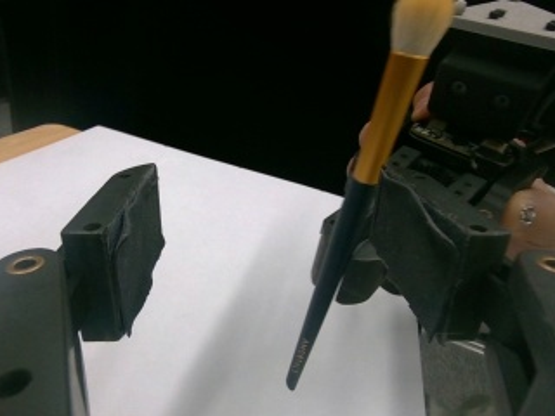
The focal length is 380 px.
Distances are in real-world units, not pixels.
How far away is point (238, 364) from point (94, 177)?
30.8 cm

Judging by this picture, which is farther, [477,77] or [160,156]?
[160,156]

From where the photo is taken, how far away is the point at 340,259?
0.12 m

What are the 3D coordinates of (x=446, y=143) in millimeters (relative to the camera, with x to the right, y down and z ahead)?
(81, -31, 190)

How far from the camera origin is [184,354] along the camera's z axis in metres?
0.27

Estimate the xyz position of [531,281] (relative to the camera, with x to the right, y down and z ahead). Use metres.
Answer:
(0.043, 0.013, 0.069)

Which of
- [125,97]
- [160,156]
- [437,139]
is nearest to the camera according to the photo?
[437,139]

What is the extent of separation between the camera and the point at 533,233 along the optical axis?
0.570ft

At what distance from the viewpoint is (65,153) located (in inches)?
19.08

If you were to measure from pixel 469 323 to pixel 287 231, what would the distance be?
35.4cm

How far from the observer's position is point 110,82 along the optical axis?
1241mm

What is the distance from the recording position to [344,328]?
326mm

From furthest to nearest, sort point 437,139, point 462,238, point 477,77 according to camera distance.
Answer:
point 437,139
point 477,77
point 462,238

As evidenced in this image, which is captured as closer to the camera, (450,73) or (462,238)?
(462,238)

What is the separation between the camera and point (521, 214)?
0.17 meters

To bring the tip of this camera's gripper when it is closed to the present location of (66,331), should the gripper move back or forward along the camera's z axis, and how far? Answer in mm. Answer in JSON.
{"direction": "back", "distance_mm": 56}

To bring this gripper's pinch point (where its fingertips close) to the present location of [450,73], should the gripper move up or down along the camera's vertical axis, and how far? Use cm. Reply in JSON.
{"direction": "up", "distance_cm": 5.6}

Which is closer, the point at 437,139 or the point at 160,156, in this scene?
the point at 437,139

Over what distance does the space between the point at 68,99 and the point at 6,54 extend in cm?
23.1

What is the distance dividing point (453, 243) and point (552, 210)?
0.429 feet

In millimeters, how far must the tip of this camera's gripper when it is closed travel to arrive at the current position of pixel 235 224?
321

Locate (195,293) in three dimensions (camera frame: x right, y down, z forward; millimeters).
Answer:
(-72, 74, 321)

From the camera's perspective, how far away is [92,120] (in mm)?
1319

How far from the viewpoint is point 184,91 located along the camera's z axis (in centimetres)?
114.1

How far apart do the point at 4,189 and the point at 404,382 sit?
0.44 m

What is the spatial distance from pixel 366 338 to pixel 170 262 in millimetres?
185

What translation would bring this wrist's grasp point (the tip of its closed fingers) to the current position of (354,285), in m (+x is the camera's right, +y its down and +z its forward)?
(0.032, 0.031, 0.026)
